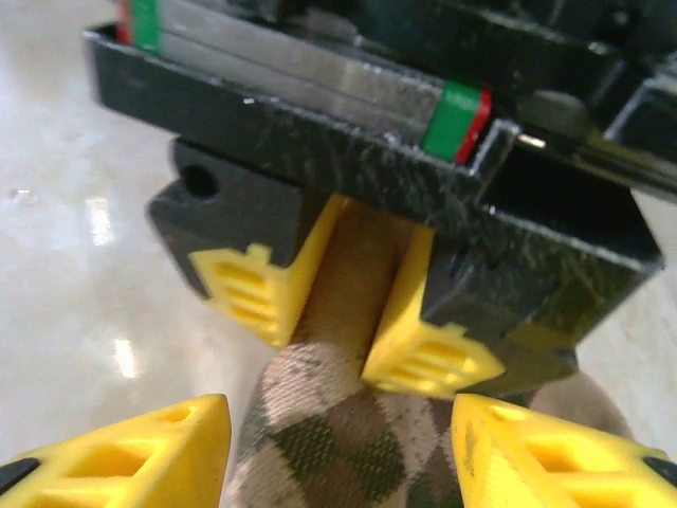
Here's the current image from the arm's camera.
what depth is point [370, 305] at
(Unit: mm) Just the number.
115
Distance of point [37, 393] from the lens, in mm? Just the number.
106
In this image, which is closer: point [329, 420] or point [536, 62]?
point [536, 62]
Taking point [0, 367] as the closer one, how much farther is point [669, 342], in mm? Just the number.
140
